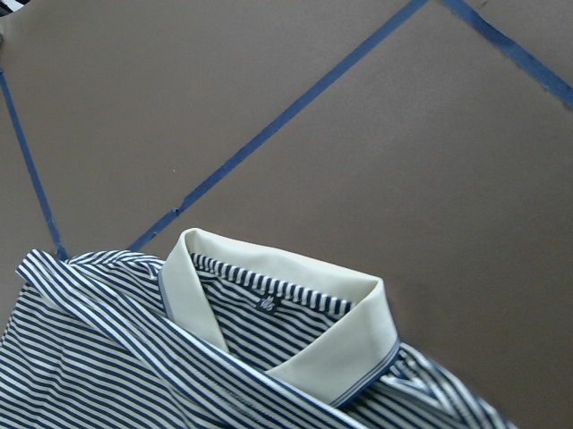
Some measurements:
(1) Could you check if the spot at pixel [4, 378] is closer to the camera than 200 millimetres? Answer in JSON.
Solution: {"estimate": false}
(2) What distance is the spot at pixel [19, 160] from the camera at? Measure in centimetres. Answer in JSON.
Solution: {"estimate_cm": 45.7}
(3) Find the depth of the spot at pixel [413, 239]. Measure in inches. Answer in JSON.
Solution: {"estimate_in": 10.6}
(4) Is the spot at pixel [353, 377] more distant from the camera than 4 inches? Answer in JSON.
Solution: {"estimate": true}
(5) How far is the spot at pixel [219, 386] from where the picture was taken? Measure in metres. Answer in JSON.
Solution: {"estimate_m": 0.259}
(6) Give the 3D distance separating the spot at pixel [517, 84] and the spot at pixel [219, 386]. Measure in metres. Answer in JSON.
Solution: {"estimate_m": 0.271}
